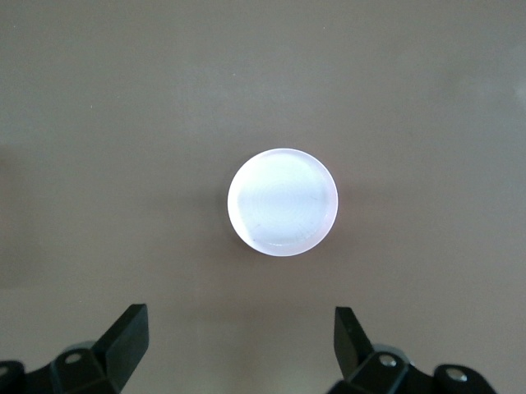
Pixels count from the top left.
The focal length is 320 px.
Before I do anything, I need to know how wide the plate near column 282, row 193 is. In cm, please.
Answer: 18.4
